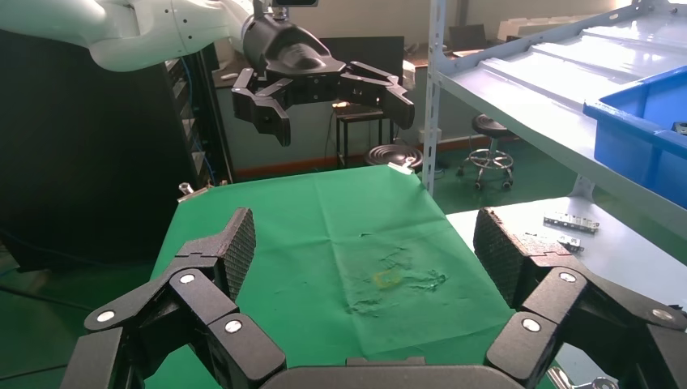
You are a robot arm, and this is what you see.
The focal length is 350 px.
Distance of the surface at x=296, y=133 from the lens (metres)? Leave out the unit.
2.428
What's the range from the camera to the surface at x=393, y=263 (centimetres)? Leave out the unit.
63.3
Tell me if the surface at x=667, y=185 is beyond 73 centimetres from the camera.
nope
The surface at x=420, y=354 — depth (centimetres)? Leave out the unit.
48.4
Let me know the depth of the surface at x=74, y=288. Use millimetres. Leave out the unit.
1780
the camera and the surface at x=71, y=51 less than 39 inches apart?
nope
